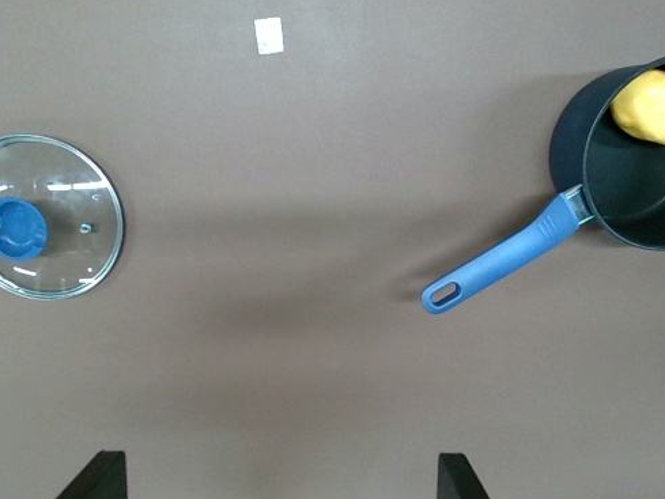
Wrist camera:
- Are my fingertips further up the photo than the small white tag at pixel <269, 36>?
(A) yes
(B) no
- (B) no
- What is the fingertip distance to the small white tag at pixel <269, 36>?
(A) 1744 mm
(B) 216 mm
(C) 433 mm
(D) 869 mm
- (C) 433 mm
